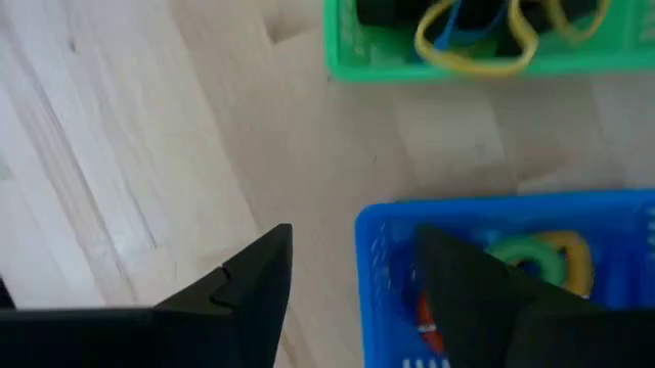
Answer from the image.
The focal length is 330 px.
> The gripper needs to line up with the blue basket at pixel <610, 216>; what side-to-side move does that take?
right by 12.6 cm
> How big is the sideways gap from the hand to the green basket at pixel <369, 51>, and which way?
right by 1.1 cm
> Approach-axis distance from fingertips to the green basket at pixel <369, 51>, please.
8.3 cm
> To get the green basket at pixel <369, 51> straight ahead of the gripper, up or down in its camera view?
up
